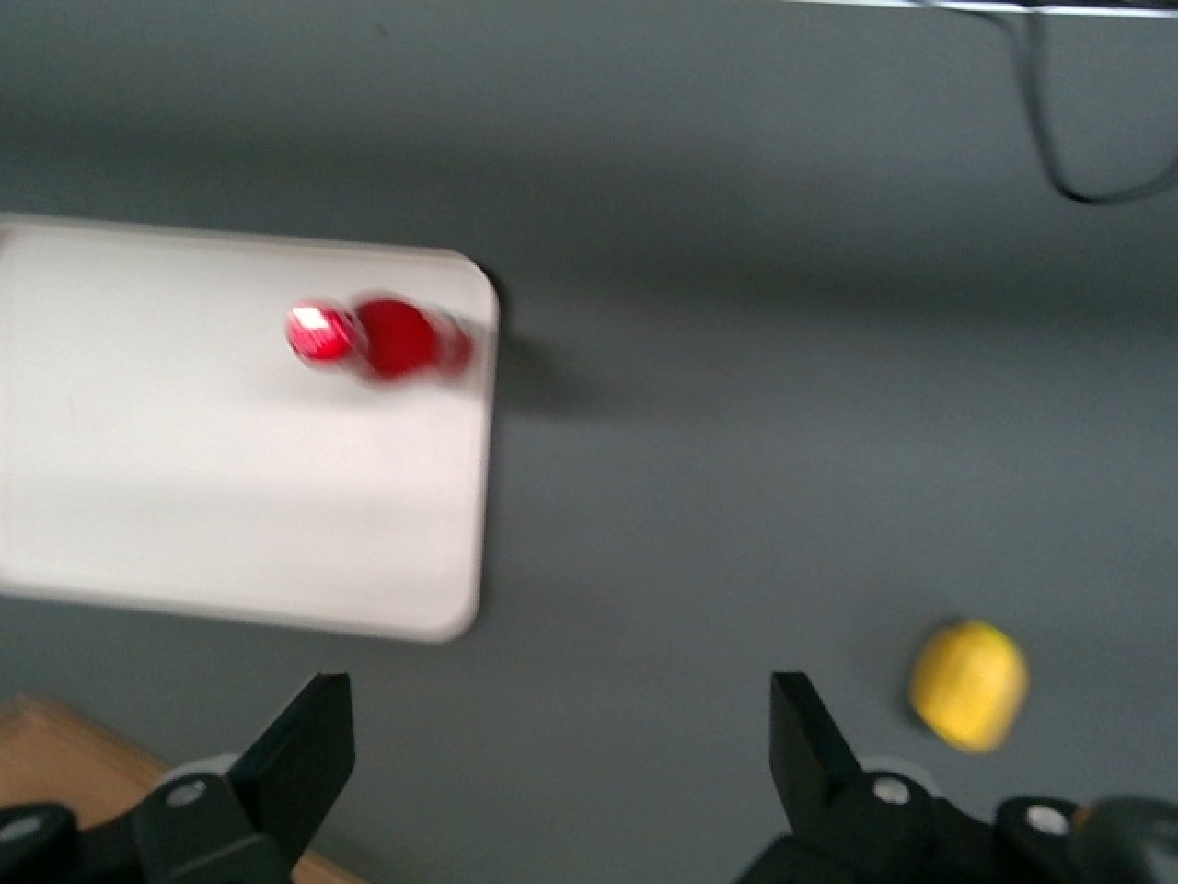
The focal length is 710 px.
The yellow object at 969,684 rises 43 mm from the table.
